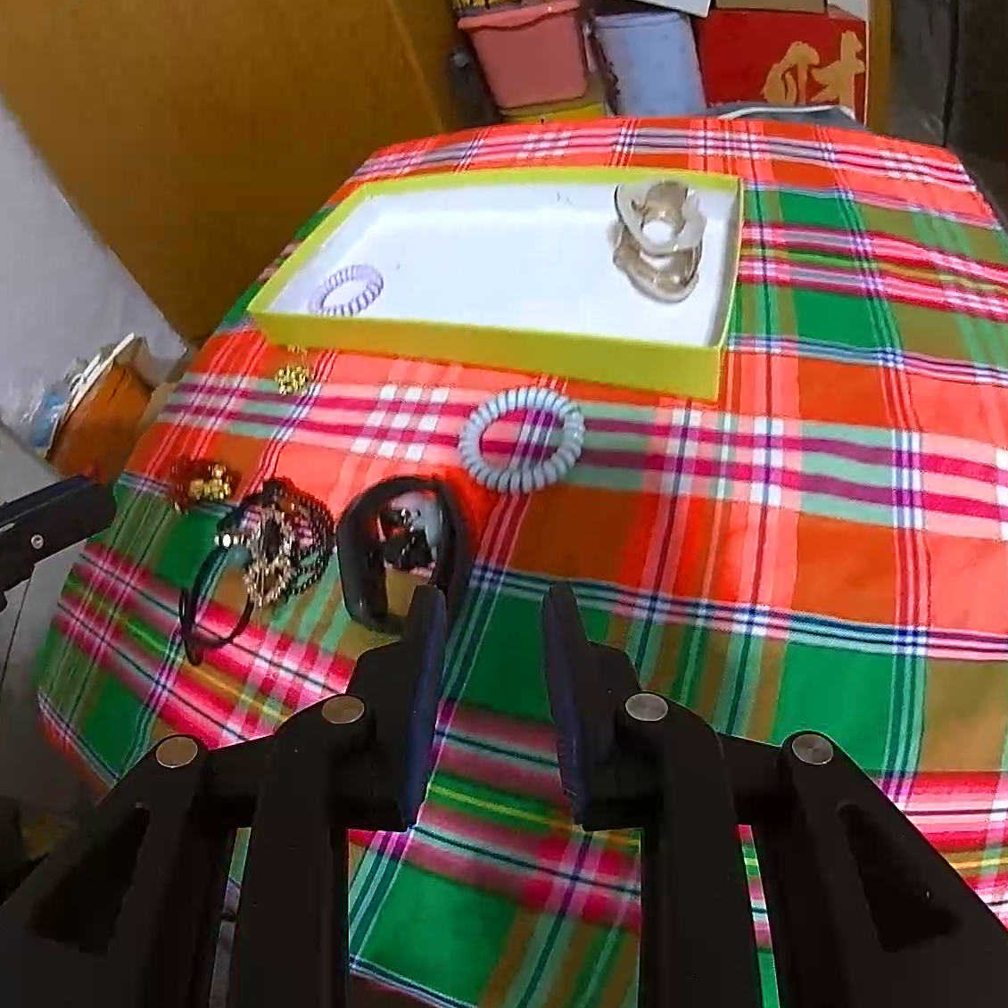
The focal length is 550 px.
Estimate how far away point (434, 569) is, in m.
0.20
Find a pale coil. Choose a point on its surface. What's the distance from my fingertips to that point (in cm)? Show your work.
Where the fingertips would meet: pixel (492, 618), depth ≈ 12.9 cm
Pale coil: pixel (522, 439), depth ≈ 24.1 cm
Ahead = object depth - fingertip depth = 24.1 - 12.9 = 11.2 cm
Right of the fingertips ≈ 1.4 cm
Down from the fingertips ≈ -4.8 cm
Total distance = √(ahead² + right² + down²) = √(11.2² + 1.4² + (-4.8)²) = 12.3 cm
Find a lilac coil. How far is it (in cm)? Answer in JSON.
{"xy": [348, 290], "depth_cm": 34.3}
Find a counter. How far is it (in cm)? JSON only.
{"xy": [850, 492], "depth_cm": 18.3}
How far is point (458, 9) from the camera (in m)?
0.75
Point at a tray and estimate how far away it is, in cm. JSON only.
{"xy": [493, 336], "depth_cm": 24.5}
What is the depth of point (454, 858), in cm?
15.1
